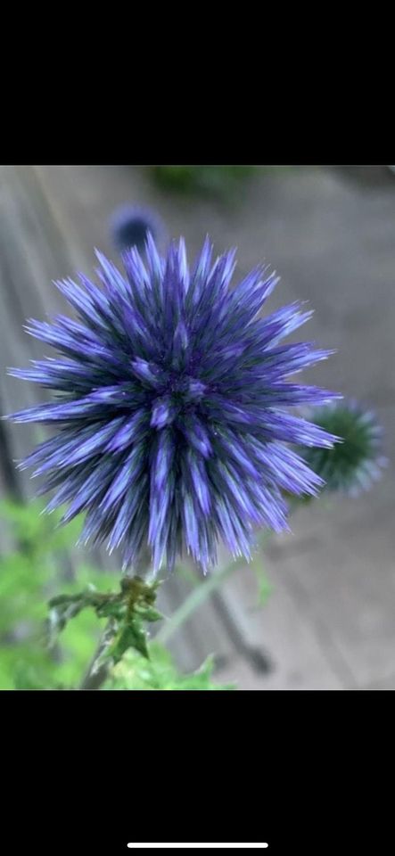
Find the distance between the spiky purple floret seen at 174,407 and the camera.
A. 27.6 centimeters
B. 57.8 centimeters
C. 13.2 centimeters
C.
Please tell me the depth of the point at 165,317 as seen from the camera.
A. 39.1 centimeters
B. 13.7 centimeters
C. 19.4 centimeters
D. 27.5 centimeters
B.
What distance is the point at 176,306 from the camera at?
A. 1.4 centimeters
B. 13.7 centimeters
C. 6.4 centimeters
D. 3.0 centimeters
B.
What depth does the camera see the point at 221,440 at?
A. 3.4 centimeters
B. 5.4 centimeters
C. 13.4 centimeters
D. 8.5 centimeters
C.
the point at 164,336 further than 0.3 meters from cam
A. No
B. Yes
A.
